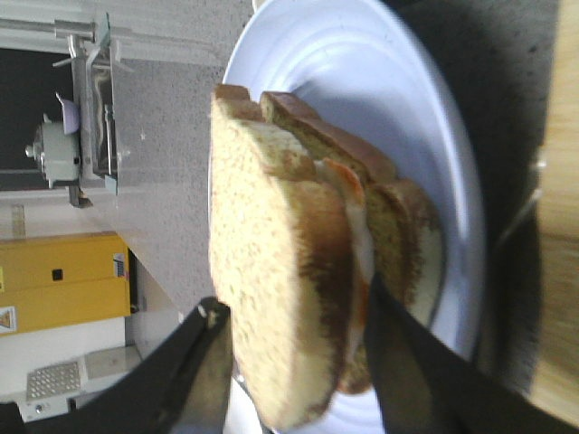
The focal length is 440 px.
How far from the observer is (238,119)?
0.173m

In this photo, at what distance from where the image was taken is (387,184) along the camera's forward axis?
159 millimetres

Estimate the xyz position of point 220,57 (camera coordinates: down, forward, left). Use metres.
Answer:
(-0.122, 0.365, 0.054)

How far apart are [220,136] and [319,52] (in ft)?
0.227

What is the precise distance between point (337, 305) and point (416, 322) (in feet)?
0.107

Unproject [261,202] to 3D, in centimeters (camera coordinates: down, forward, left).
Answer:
(-0.1, 14.5, 0.8)

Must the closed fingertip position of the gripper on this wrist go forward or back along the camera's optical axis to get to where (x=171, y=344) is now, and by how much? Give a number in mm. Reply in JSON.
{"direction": "back", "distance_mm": 28}

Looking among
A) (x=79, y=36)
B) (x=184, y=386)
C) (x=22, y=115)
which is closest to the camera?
(x=184, y=386)

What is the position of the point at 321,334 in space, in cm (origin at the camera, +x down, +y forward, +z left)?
(3.6, 12.4, -1.0)

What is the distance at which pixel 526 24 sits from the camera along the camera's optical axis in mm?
132

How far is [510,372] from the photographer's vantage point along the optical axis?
14.4 centimetres

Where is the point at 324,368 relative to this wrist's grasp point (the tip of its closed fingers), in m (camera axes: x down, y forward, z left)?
(0.014, 0.010, -0.008)

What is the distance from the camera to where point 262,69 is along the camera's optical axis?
25.1 centimetres

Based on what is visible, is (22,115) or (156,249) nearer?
(156,249)

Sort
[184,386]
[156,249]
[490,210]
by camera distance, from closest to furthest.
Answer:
[184,386] → [490,210] → [156,249]

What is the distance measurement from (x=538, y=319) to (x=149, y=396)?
104 millimetres

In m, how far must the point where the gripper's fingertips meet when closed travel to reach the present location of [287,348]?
0.016

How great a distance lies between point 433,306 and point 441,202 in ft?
0.123

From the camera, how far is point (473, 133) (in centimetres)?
15.2

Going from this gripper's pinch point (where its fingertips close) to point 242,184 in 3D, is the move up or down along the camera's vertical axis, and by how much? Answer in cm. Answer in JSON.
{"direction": "up", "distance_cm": 4.0}

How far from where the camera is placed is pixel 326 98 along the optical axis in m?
0.227

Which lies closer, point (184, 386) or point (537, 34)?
point (184, 386)

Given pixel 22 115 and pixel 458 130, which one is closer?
pixel 458 130

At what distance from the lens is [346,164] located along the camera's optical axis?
0.572ft

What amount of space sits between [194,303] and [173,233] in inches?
4.01

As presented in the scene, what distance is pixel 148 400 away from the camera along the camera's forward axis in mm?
71

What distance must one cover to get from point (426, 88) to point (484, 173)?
4.0 centimetres
